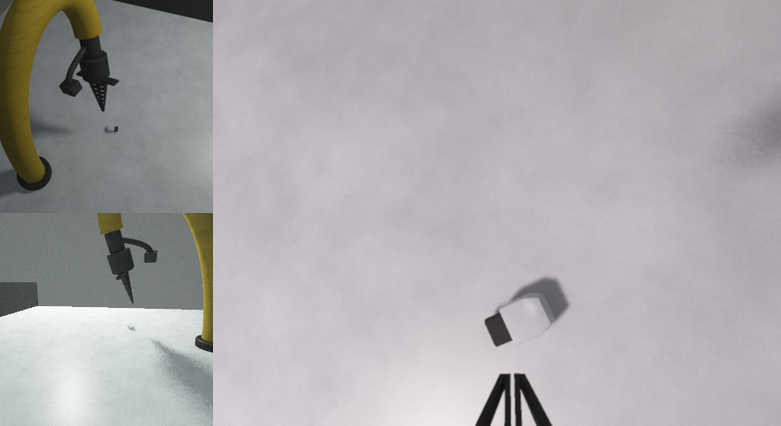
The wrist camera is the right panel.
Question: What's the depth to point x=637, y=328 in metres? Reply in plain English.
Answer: Somewhere near 0.203 m.

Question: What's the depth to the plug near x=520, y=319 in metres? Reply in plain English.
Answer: Somewhere near 0.210 m.

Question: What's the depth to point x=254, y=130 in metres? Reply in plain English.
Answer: Somewhere near 0.286 m.

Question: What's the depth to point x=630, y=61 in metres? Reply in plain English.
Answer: Somewhere near 0.203 m.

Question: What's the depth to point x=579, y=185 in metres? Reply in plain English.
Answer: Somewhere near 0.212 m.

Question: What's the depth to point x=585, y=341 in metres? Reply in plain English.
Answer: Somewhere near 0.212 m.

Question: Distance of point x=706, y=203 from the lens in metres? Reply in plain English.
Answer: Around 0.192 m.

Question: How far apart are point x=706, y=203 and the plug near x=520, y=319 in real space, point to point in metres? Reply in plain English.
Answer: The distance is about 0.097 m.

